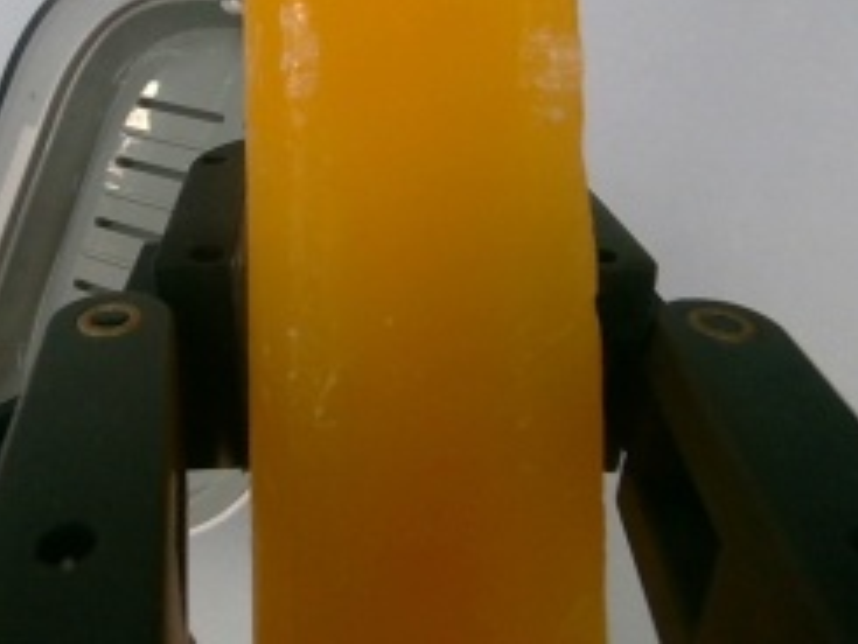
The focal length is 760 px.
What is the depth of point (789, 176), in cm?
21.7
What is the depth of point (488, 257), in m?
0.074
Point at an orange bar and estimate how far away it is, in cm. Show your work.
Location: (421, 246)
Edge pixels: (251, 226), (591, 220)
Apparent size = √((591 − 251)² + (226 − 220)²) = 340 px
Actual size ≈ 3.4 cm
Distance = focal length × actual size ÷ apparent size = 760 × 3.4 ÷ 340 = 7.6 cm
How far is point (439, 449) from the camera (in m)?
0.073
